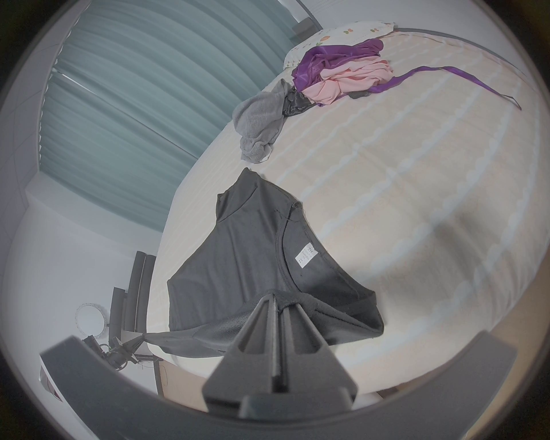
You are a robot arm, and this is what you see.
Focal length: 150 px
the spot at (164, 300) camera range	0.51 metres.
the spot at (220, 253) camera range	0.33 metres.
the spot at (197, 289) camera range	0.35 metres.
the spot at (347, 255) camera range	0.17 metres.
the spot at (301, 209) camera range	0.23 metres.
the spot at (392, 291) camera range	0.12 metres.
